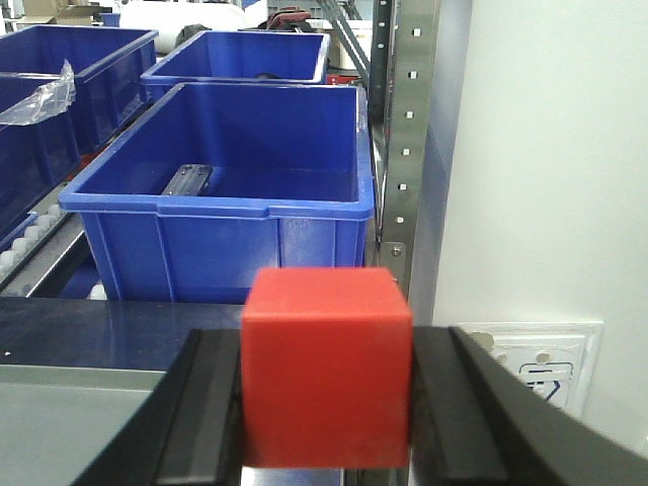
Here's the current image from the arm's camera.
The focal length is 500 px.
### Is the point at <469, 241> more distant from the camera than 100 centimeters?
no

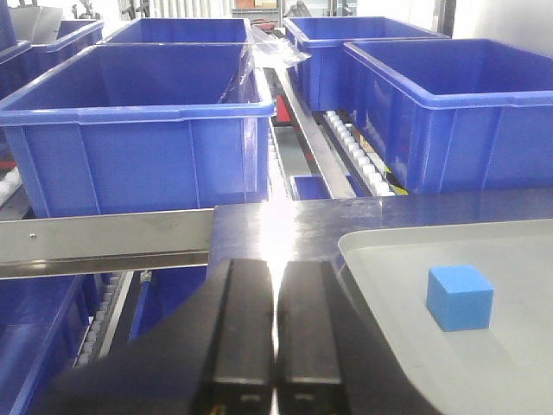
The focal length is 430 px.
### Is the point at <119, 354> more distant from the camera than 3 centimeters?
yes

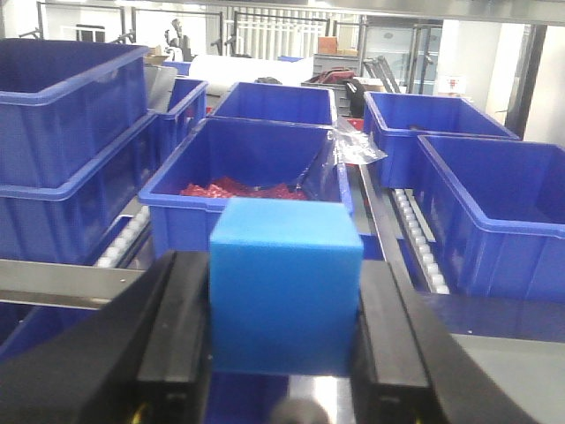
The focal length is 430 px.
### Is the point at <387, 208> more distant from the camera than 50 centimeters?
yes

